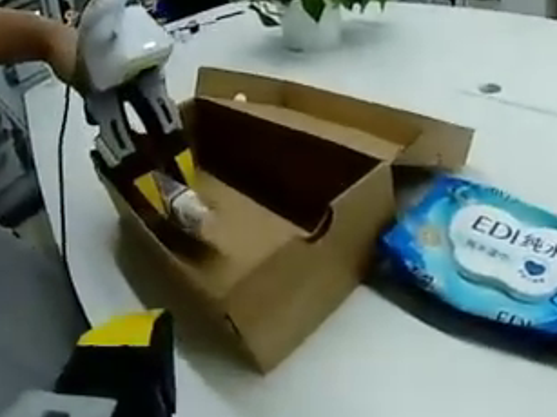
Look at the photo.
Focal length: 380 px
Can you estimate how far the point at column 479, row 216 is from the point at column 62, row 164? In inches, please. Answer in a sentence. The point at column 479, row 216 lies at a distance from the point at column 62, row 164 of about 26 inches.
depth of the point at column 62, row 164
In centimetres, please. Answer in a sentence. The depth of the point at column 62, row 164 is 62 centimetres.
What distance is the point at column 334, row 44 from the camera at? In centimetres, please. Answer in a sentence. Looking through the camera, the point at column 334, row 44 is about 81 centimetres away.
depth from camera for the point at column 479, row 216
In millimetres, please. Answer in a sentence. Looking through the camera, the point at column 479, row 216 is about 266 millimetres away.
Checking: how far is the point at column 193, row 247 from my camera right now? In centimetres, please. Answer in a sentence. The point at column 193, row 247 appears at a camera distance of 37 centimetres.
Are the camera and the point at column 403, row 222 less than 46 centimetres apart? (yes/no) yes
